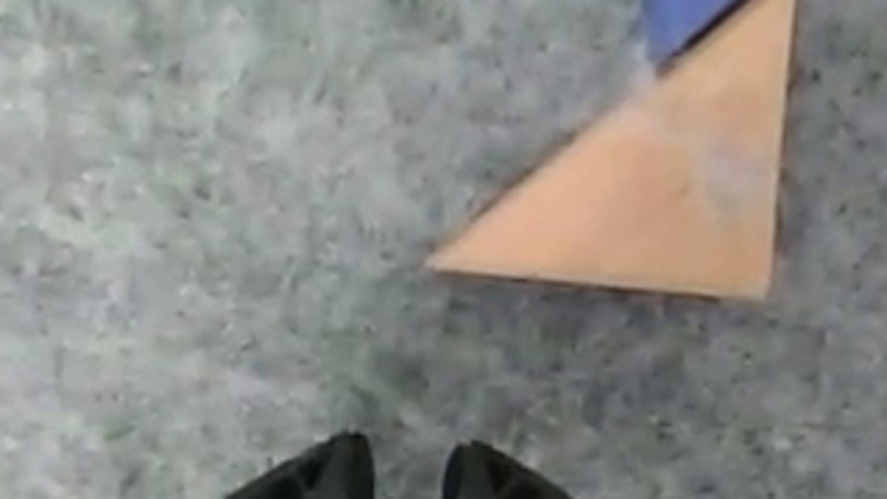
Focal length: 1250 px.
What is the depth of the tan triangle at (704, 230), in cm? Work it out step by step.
Physical span ≈ 2.5 cm
Edge pixels: (608, 110), (760, 300)
Span in the image = √((760 − 608)² + (300 − 110)²) = 243 px
Depth = focal length × physical span ÷ span in the image = 1250 × 2.5 ÷ 243 = 12.9 cm
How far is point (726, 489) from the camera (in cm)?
14.1
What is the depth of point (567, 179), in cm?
12.8
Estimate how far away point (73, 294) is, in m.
0.131
